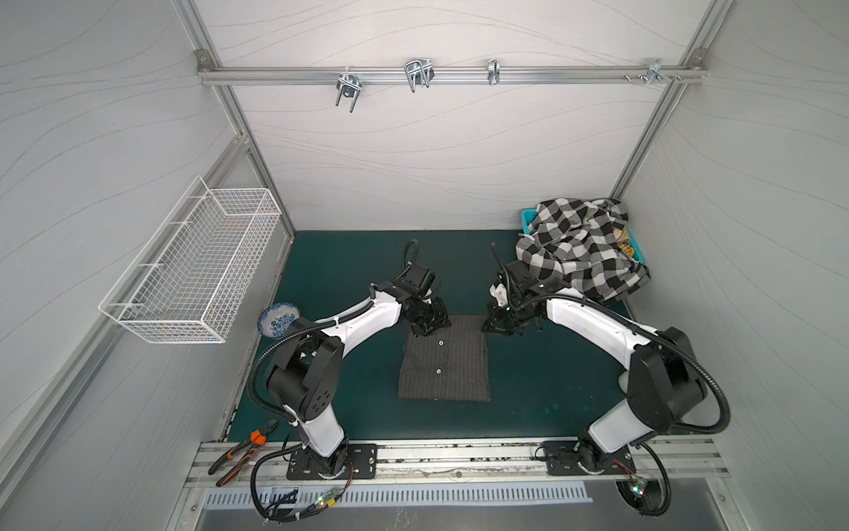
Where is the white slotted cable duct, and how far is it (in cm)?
(582, 493), 71.8 cm
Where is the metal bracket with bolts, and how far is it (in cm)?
(653, 73), 79.2 cm
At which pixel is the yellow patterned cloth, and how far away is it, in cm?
(621, 236), 108.0 cm
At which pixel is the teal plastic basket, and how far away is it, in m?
(527, 215), 1.169 m
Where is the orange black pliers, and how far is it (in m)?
(258, 437), 0.768 m
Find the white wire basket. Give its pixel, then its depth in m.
(188, 282), 0.695 m
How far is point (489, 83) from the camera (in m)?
0.812
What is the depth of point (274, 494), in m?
0.733
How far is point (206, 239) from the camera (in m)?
0.767
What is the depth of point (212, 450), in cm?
77.8
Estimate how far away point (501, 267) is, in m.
0.725
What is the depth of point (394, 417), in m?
0.830
